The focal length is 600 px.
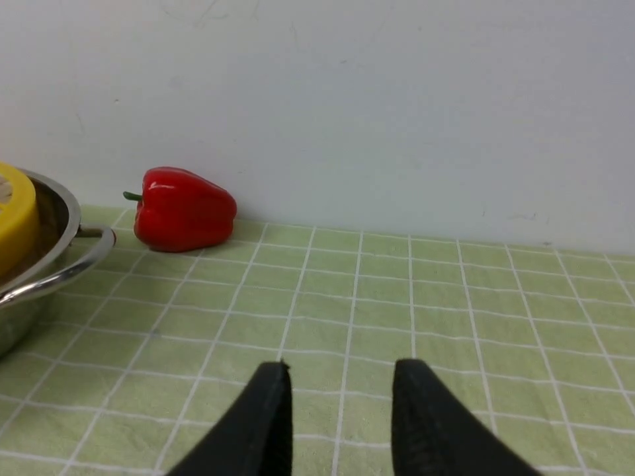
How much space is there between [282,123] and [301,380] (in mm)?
264

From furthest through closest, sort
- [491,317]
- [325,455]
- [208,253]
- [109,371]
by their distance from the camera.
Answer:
[208,253] > [491,317] > [109,371] > [325,455]

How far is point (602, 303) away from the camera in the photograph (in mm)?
505

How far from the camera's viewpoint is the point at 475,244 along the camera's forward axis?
23.48 inches

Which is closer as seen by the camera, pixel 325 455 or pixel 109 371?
pixel 325 455

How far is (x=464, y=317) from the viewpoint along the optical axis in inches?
18.87

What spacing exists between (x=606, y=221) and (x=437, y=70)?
22.3 cm

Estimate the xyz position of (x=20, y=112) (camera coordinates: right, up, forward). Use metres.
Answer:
(-0.287, 0.121, 0.588)

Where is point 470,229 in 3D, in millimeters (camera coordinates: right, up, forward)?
(153, 8, 597)

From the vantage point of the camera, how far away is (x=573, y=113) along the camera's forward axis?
0.534 metres

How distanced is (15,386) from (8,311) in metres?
0.050

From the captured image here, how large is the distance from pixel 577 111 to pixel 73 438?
0.473m

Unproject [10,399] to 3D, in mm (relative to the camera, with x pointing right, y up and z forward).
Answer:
(-189, -100, 372)

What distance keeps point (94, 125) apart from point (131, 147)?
0.039m

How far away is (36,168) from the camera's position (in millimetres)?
615

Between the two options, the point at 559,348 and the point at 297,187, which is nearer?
the point at 559,348

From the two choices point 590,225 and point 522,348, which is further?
point 590,225

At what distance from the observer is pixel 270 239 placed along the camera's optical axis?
1.929 feet

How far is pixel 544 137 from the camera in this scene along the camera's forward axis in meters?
0.547

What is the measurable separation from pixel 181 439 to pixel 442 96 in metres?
0.364

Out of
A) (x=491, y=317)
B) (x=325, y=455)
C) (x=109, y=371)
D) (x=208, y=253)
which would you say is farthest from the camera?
(x=208, y=253)

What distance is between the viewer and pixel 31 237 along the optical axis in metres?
0.410

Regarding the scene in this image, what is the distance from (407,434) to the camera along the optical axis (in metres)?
0.106
